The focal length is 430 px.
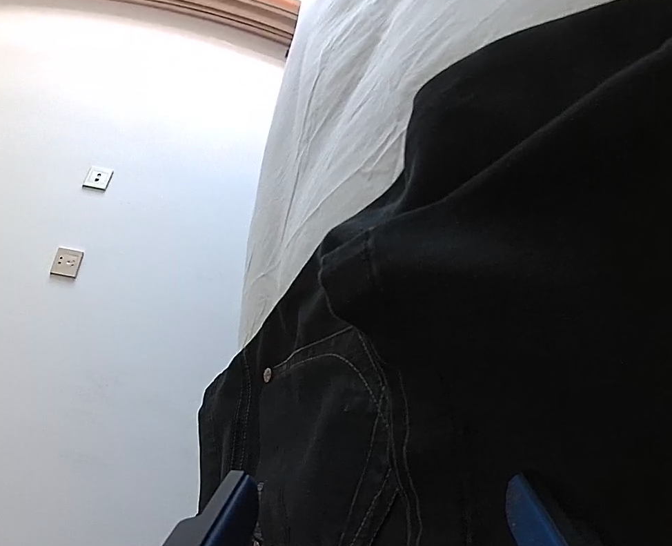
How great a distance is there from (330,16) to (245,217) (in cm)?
102.4

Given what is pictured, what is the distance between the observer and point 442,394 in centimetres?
13.2

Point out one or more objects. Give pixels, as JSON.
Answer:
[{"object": "back pocket", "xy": [338, 458]}]

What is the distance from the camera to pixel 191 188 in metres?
1.497

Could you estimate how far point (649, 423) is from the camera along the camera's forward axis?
2.96 inches

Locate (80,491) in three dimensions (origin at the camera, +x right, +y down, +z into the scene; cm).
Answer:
(-70.7, 53.0, 87.7)

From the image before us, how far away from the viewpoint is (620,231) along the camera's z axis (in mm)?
88

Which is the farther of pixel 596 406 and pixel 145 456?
pixel 145 456

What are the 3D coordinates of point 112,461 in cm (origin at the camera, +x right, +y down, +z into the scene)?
(-62.2, 46.9, 95.7)

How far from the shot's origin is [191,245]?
4.538 feet

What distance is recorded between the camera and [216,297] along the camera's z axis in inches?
52.41

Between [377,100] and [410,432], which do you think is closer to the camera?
[410,432]

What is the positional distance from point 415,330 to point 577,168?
0.239 ft

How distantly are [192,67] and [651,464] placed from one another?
2.237m

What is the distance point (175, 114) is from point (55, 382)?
1173 mm

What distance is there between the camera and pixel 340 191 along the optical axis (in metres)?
0.309

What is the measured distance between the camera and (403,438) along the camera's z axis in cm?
13.9

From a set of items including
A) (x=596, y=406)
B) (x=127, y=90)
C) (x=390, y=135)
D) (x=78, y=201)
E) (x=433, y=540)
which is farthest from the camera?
(x=127, y=90)
